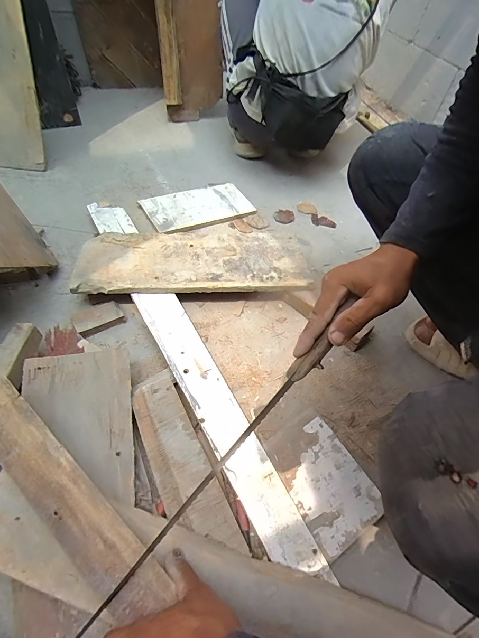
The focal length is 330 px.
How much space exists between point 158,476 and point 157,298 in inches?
12.46

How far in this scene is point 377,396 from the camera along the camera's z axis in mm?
586

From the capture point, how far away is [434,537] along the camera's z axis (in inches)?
7.29

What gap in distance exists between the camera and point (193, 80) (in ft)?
3.713

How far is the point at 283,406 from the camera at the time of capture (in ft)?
1.854

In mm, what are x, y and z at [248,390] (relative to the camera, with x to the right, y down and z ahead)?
(15, 123, 574)

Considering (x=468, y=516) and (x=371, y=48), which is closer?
(x=468, y=516)

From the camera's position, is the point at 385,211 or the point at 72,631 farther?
the point at 385,211

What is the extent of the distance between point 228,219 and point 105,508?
27.32 inches

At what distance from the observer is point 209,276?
2.159 ft

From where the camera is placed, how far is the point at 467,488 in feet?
0.575

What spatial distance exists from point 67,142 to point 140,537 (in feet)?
3.883

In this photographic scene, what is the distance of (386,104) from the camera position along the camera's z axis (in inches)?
55.15

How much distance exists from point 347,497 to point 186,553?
0.762 feet

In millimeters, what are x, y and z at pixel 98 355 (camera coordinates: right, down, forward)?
(-226, 59, 533)

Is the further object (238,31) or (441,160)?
(238,31)

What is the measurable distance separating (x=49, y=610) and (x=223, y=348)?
0.409m

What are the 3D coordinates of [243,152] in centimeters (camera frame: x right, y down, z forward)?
(1.5, -53.7, 107.2)

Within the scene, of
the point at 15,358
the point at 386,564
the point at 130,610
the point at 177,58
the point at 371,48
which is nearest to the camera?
the point at 130,610

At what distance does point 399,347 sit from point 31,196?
0.939 meters

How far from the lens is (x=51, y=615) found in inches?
13.37

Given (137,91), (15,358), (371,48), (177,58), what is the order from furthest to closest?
(137,91), (177,58), (371,48), (15,358)

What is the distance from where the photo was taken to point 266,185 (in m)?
0.973
